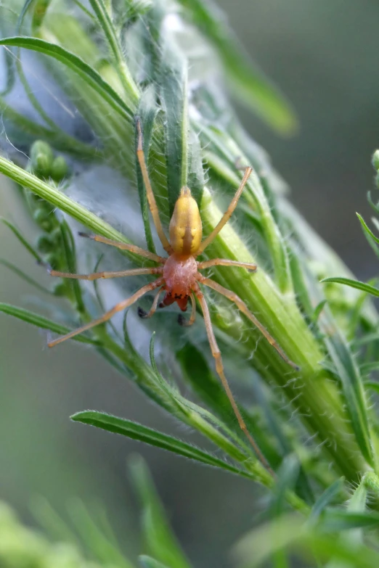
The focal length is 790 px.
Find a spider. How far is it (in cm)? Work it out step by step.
Pixel: (178, 274)
Edges: (138, 120), (266, 466)
Size in the image = sqrt((266 - 138)**2 + (466 - 120)**2) = 369 px
Real size ~ 3.3 cm
Depth = focal length * real size / size in the image = 790 * 3.3 / 369 = 7.1 cm
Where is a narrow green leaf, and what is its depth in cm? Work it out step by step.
Pixel: (151, 438)
Edges: (78, 412), (250, 476)
Size in the image = sqrt((250 - 78)**2 + (476 - 412)**2) = 184 px
Real size ~ 1.3 cm
Depth = focal length * real size / size in the image = 790 * 1.3 / 184 = 5.6 cm
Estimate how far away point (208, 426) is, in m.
0.061
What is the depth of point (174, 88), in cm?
5.9
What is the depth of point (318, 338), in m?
0.064
